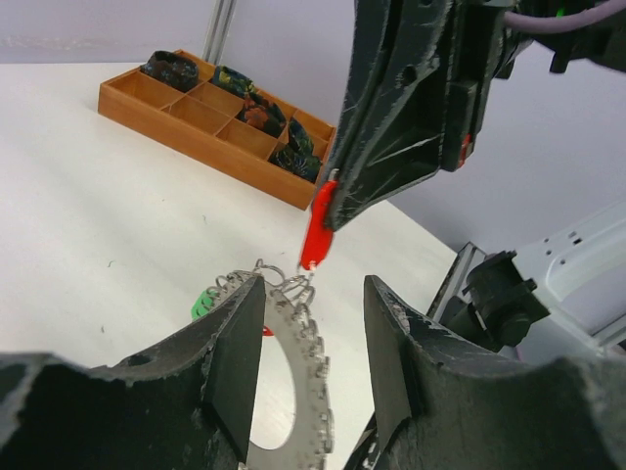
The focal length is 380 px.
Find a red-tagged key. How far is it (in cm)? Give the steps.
Position in the image: (318, 240)
Endpoints: (312, 268), (332, 173)
Size in pixels = sqrt((332 - 312)^2 + (268 - 173)^2) = 97 px
Actual size ≈ 5.0 cm
Distance = focal length * actual size / size in pixels = 380 * 5.0 / 97 = 19.6 cm
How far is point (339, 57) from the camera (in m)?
0.766
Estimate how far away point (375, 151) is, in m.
0.193
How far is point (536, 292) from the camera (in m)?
0.416
